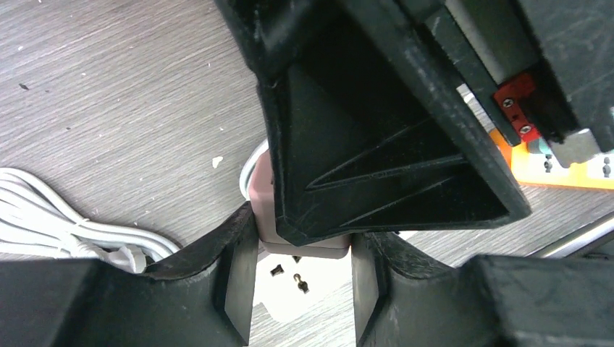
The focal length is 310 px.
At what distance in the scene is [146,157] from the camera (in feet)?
0.84

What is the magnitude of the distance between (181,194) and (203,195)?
0.058 feet

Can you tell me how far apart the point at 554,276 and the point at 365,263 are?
0.217 feet

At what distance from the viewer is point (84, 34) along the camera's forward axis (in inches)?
10.09

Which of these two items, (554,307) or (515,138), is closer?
(554,307)

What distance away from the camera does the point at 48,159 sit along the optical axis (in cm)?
25.1

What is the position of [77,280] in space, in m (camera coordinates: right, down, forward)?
(-0.026, 0.012, 0.035)

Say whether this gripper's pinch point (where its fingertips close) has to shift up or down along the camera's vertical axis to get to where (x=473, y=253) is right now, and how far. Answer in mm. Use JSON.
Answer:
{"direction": "down", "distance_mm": 50}

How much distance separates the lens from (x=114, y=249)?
9.66 inches

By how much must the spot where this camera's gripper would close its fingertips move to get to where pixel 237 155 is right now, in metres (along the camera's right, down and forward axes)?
(-0.055, -0.034, 0.112)

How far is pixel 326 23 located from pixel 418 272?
56 mm

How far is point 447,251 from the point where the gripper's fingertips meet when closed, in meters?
0.18

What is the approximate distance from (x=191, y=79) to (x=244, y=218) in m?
0.18

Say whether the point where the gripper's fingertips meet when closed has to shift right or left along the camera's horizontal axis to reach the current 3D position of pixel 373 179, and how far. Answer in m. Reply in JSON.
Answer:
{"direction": "right", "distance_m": 0.021}

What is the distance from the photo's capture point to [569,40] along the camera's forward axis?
0.04 m

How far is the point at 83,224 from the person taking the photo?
248 mm

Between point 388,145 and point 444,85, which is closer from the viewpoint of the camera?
point 444,85

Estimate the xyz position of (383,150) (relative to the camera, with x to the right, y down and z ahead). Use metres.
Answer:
(0.018, -0.006, 0.075)

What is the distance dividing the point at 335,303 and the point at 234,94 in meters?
0.20

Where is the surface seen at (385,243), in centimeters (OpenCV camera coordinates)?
(2.4, 2.1, 9.6)

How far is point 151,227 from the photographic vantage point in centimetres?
25.5

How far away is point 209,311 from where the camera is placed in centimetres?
7.1

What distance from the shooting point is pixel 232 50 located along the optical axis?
264 millimetres

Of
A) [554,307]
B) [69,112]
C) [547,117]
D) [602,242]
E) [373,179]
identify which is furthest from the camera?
[602,242]

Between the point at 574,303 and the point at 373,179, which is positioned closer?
the point at 574,303

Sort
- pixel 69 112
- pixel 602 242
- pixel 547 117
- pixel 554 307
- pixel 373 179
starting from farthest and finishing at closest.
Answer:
pixel 602 242
pixel 69 112
pixel 373 179
pixel 547 117
pixel 554 307
